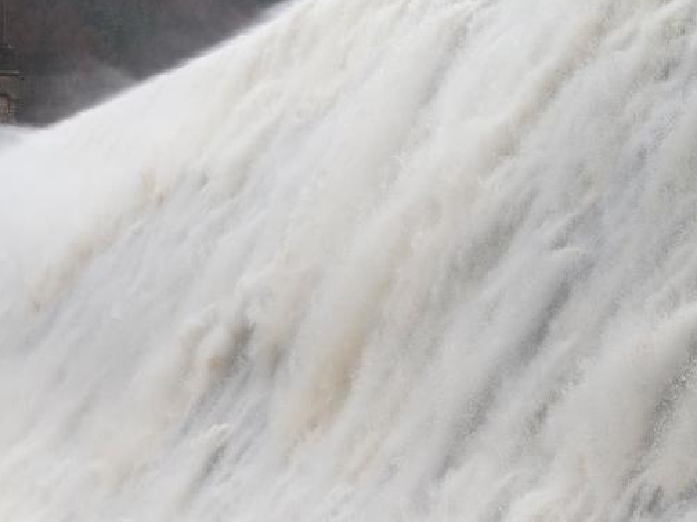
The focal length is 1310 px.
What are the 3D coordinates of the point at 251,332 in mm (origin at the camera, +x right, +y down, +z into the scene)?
(-1626, 1187, 21725)

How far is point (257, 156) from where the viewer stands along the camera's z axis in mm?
26415

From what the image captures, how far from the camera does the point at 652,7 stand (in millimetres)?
18804

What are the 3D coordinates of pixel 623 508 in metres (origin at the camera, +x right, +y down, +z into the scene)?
(2.78, 2.52, 13.33)

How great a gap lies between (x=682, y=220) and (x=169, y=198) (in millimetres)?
15421

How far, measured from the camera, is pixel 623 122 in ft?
57.3

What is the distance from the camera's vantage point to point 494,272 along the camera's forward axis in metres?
17.5

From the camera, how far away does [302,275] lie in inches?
832

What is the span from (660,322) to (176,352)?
1068 centimetres

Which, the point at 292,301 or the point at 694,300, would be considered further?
the point at 292,301

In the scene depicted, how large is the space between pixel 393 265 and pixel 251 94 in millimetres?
11124

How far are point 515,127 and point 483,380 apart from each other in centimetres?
445

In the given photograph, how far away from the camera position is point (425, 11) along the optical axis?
25314mm

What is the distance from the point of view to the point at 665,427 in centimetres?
1369

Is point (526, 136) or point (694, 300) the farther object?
point (526, 136)

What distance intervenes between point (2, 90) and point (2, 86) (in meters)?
0.25

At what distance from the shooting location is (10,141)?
6928 centimetres

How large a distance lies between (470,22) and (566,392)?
9.79 metres

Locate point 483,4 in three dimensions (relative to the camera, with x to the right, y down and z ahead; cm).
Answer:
(235, -449, 2330)

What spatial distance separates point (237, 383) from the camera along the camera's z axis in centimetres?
2110
